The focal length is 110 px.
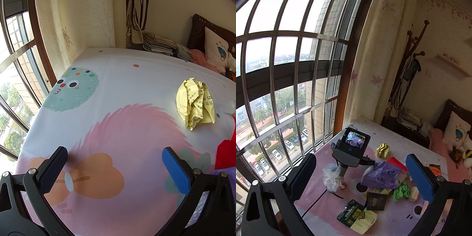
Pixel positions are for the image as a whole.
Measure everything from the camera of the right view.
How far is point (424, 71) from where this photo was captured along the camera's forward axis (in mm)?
1080

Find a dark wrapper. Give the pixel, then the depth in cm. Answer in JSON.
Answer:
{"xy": [357, 216], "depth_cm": 22.1}

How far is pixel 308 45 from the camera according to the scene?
15.41 inches

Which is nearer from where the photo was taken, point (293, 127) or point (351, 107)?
point (293, 127)

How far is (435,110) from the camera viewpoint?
46.91 inches

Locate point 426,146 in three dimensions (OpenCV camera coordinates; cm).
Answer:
(78.6, 30.9, 101.5)

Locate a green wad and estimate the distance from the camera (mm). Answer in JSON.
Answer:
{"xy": [401, 191], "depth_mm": 302}

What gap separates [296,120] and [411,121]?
1.127m

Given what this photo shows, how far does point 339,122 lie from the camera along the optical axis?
840 millimetres

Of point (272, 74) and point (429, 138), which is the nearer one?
point (272, 74)

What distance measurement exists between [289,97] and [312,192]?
1.307ft

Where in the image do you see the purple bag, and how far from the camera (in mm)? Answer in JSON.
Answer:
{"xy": [381, 176], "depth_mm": 312}

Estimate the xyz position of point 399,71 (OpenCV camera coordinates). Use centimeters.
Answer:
(44.9, -47.0, 99.5)

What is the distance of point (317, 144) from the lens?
80.0 cm

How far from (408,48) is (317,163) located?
1119 mm

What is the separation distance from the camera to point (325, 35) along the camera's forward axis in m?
0.416

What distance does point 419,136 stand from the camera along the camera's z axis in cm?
106.1

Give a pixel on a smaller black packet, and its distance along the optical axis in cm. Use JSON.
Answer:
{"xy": [376, 200], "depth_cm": 27.2}

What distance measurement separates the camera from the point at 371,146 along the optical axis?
1.665 feet

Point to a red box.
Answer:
(396, 162)

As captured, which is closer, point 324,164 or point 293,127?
point 324,164

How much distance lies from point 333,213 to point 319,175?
14.0 cm
